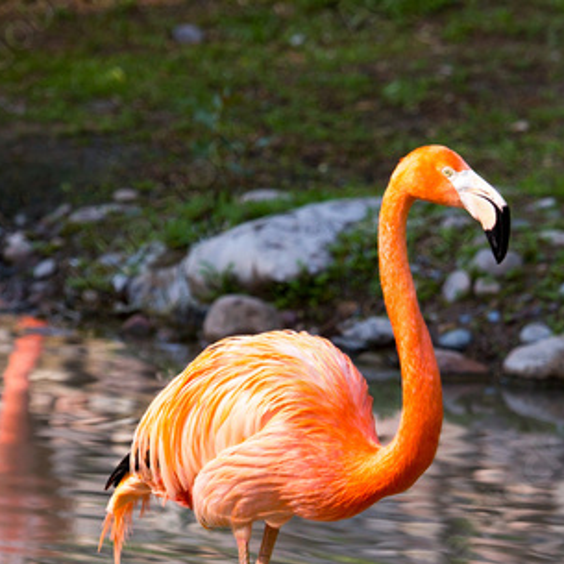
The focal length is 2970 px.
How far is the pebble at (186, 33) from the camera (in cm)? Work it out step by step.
Endpoints: (171, 33), (203, 33)
Actual size ≈ 31.5 cm
Size in the image = 203 − 171 = 32 px
Distance = focal length × actual size / size in the image = 2970 × 31.5 / 32 = 2923.6 cm
